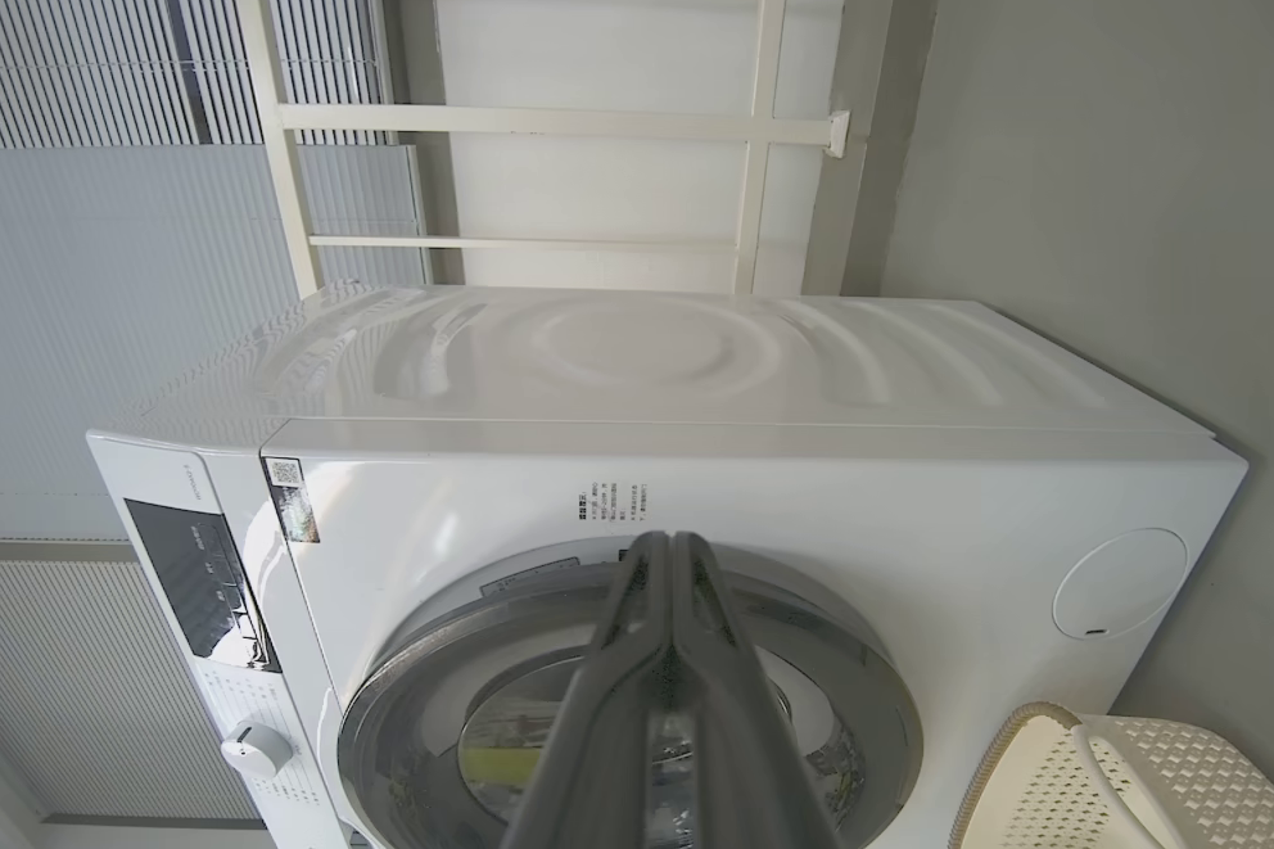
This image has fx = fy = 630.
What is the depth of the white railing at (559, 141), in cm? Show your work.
Physical size ≈ 85.0 cm
Edges: (263, 141), (845, 141)
Size in pixels = 845 - 263 = 582 px
Distance = focal length · physical size / size in pixels = 630 · 85.0 / 582 = 92.0 cm
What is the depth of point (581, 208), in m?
1.039
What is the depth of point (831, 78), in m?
1.012
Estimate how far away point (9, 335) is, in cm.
105.1
